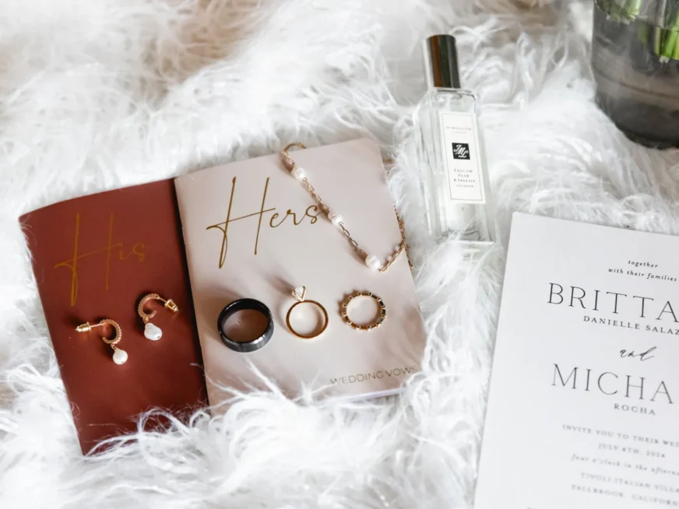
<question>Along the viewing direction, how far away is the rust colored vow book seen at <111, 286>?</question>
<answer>Roughly 428 mm.</answer>
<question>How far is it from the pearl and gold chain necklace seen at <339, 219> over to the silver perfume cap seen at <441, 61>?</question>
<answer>Roughly 91 mm.</answer>
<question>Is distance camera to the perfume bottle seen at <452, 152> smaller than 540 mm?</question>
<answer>Yes.</answer>
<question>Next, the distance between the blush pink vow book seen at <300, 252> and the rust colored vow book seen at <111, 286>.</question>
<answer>Roughly 92 mm.</answer>
